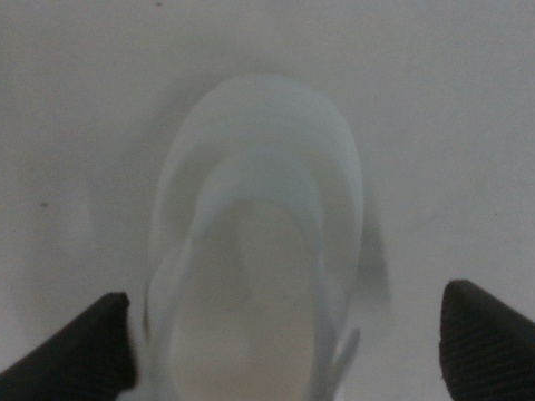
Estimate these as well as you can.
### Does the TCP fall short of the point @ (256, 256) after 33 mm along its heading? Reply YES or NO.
NO

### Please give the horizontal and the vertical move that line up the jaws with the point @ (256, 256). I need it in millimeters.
10 mm to the left; 7 mm up

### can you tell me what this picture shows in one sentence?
a blurry close-up of a pale, see-through-looking rounded object on a light grey surface, with two dark gripper fingers at the lower edges.

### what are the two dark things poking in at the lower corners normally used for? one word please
gripping

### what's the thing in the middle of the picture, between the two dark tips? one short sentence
it's a whitish, translucent-looking object with a rounded top, but it's too blurry to say exactly what it is.

